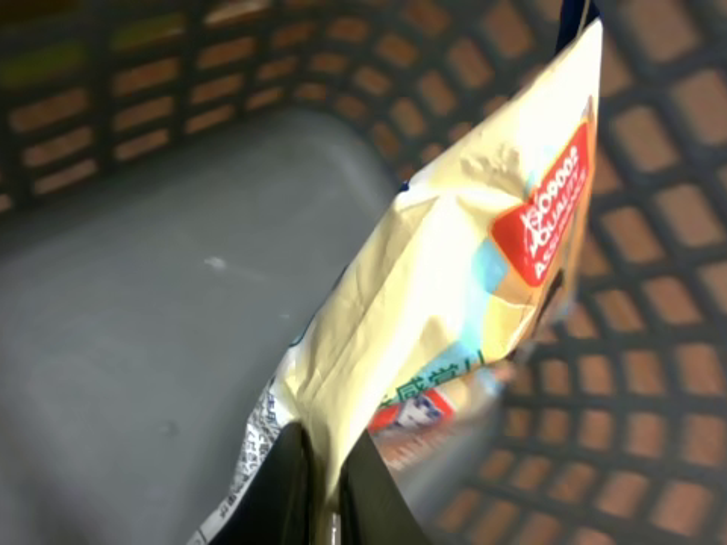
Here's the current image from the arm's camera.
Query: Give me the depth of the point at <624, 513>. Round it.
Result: 8 inches
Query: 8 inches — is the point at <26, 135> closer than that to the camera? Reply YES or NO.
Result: YES
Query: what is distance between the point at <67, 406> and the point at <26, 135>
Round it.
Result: 4 inches
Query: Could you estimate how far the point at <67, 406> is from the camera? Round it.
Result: 8 inches
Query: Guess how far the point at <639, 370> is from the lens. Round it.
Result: 9 inches
